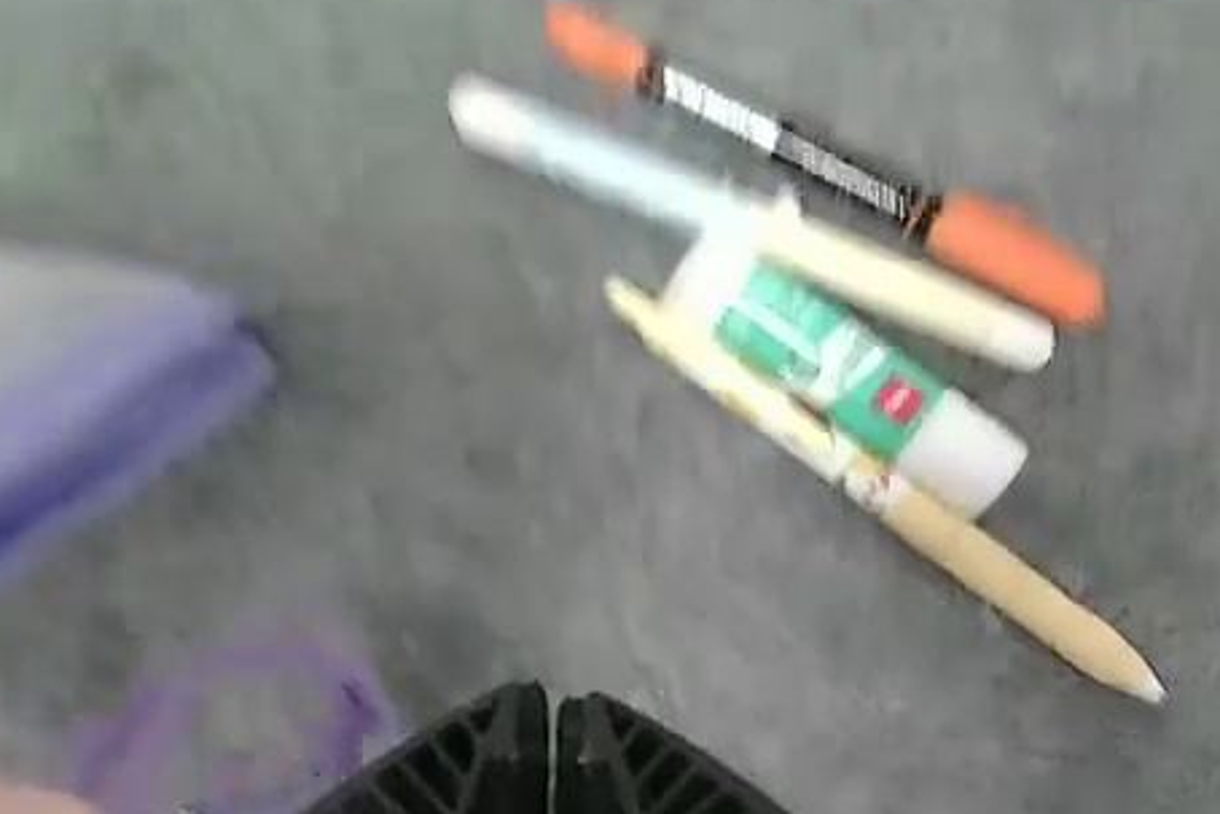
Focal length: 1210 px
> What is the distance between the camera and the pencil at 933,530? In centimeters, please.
about 25.0 cm
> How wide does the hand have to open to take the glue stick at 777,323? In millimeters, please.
about 19 mm
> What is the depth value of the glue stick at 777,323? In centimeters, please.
about 25.3 cm
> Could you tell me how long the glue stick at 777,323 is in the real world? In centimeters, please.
about 8.3 cm
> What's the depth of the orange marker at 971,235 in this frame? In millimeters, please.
about 261 mm
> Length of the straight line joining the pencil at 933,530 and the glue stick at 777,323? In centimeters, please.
about 5.4 cm
